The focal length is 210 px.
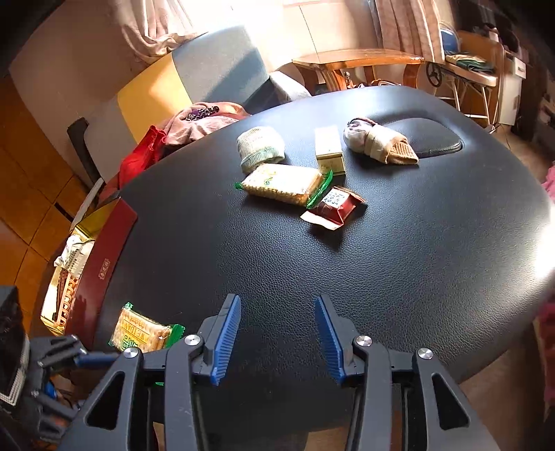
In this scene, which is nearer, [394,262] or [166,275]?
[394,262]

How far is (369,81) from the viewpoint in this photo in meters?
0.953

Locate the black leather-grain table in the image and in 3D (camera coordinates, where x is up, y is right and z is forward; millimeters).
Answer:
(399, 260), at (-15, 103, 158)

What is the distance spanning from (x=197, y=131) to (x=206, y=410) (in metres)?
0.655

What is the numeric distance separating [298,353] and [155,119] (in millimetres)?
1143

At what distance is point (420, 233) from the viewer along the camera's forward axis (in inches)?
6.40

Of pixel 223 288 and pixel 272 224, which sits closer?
pixel 223 288

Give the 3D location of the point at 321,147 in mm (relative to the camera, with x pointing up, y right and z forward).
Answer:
(111, 51, 226)

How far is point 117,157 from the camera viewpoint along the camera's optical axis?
2.915 feet

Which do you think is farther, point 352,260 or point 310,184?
point 310,184

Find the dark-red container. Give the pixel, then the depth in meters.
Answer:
[101,257], 0.253 meters

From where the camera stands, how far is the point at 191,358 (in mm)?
67

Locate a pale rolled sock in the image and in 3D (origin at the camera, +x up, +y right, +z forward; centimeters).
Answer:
(260, 149), at (12.5, -2.2, 26.5)

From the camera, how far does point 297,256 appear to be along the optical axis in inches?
7.59

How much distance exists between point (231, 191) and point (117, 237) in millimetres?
221

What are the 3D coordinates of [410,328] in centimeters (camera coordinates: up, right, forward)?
(-6.2, 9.8, 12.5)

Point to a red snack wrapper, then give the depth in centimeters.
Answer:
(335,206), 18.4 centimeters

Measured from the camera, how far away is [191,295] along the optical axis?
0.206 meters

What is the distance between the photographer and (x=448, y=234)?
151mm

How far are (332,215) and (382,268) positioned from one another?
6.4 cm

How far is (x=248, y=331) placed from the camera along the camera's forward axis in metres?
0.166

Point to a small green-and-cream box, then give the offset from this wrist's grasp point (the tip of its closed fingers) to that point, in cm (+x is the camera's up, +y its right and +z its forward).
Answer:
[329,149], offset (14.2, 5.8, 9.1)
